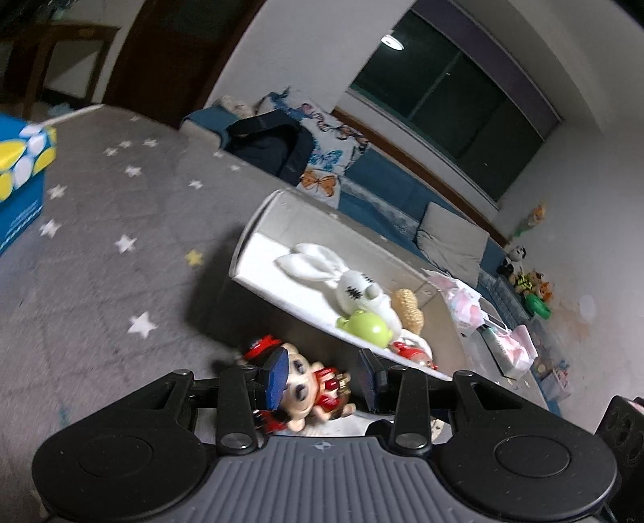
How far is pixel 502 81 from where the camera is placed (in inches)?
78.77

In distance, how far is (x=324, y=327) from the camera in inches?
8.61

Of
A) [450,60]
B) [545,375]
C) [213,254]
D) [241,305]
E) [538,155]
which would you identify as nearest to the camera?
[241,305]

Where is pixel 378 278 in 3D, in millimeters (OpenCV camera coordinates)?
(77, -5, 421)

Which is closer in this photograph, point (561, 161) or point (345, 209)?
point (345, 209)

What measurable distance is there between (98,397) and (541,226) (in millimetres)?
3033

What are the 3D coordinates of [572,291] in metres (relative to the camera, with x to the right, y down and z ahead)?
(1.945, 0.071, 1.738)

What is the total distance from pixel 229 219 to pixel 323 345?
0.24 meters

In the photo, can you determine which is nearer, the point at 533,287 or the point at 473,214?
the point at 533,287

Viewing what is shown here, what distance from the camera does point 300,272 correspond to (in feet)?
1.15

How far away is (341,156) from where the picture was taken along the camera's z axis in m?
1.60

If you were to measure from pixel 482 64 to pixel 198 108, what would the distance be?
2.49 m

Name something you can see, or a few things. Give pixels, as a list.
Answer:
- white box (257, 229)

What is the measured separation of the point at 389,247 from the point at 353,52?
166.0 centimetres

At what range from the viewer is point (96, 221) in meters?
0.24

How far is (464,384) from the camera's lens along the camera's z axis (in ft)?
0.28

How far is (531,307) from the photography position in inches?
75.31

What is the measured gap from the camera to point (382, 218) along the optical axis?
1937 mm
